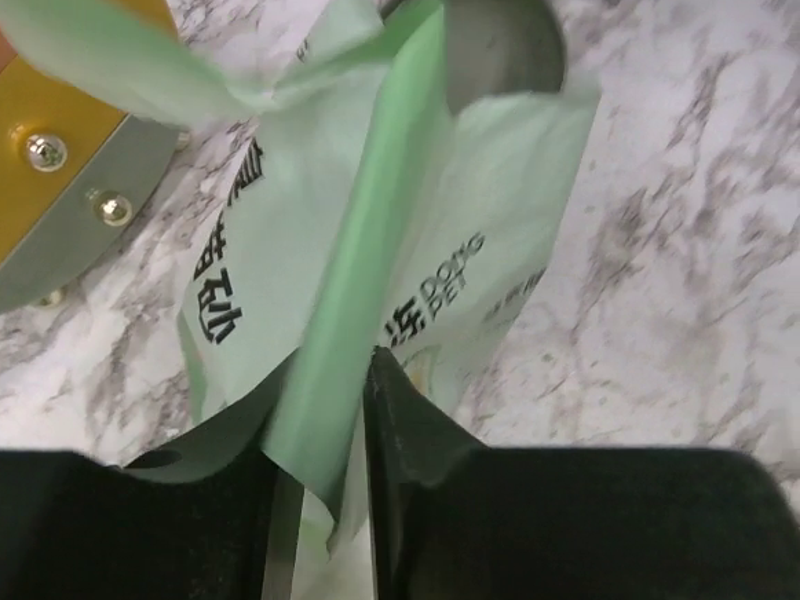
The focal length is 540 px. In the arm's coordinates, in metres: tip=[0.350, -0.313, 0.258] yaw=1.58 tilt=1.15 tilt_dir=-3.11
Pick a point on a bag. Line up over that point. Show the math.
Bag: at (474, 185)
Spot straight below the gripper: (365, 411)
Error right in the image ≈ 0.042 m
Error up in the image ≈ 0.055 m
Image right, in the arm's axes = (cos(yaw), sin(yaw)) = (cos(1.58), sin(1.58)) = (-0.009, 1.000)
Image up, in the arm's axes = (-sin(yaw), cos(yaw)) = (-1.000, -0.009)
Move = error right · image right + error up · image up = 0.042 · (-0.009, 1.000) + 0.055 · (-1.000, -0.009) = (-0.055, 0.042) m
New position = tip + move = (0.350, -0.313) + (-0.055, 0.042) = (0.295, -0.271) m
Length of the move = √((-0.055)² + 0.042²) = 0.069 m
Lined up already (within 0.02 m)? 0.069 ≥ 0.02, so no
